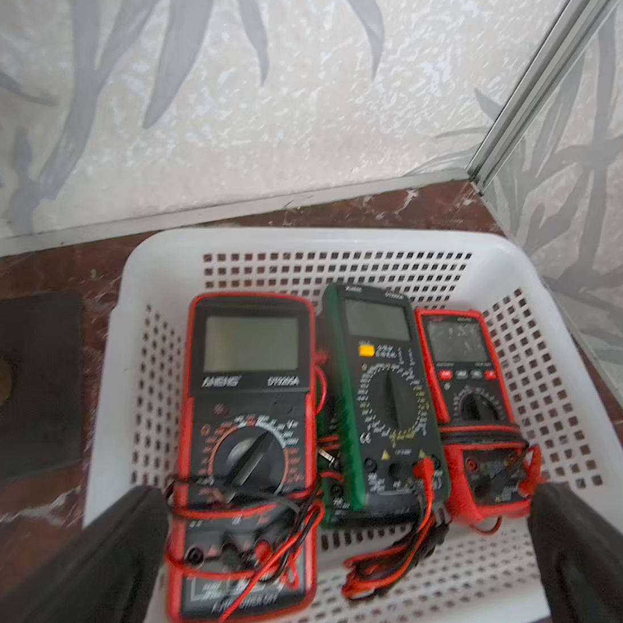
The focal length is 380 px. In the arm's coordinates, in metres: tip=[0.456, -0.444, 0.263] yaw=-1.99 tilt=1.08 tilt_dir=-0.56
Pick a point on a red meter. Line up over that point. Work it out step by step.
Red meter: pixel (245, 421)
Going straight down, the gripper lands at: (277, 538)
Gap right in the image ≈ -0.026 m
Gap up in the image ≈ 0.059 m
Image right, in the arm's axes = (cos(yaw), sin(yaw)) = (cos(-1.99), sin(-1.99)) = (-0.407, -0.913)
Image up, in the arm's axes = (-sin(yaw), cos(yaw)) = (0.913, -0.407)
Move = gap right · image right + gap up · image up = -0.026 · (-0.407, -0.913) + 0.059 · (0.913, -0.407) = (0.064, 0.000) m
Target = tip + move = (0.456, -0.444) + (0.064, 0.000) = (0.520, -0.444) m
Distance to move = √(0.064² + 0.000²) = 0.064 m
Already lined up (within 0.02 m)? 0.064 ≥ 0.02, so no
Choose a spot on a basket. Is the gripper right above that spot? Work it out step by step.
Basket: pixel (336, 240)
Going straight down, the gripper lands at: (277, 538)
Gap right in the image ≈ 0.028 m
Gap up in the image ≈ 0.201 m
Image right, in the arm's axes = (cos(yaw), sin(yaw)) = (cos(-1.99), sin(-1.99)) = (-0.407, -0.913)
Image up, in the arm's axes = (-sin(yaw), cos(yaw)) = (0.913, -0.407)
Move = gap right · image right + gap up · image up = 0.028 · (-0.407, -0.913) + 0.201 · (0.913, -0.407) = (0.172, -0.107) m
Target = tip + move = (0.456, -0.444) + (0.172, -0.107) = (0.628, -0.551) m
Distance to move = √(0.172² + (-0.107)²) = 0.203 m
Lined up (within 0.02 m)? 0.203 ≥ 0.02, so no
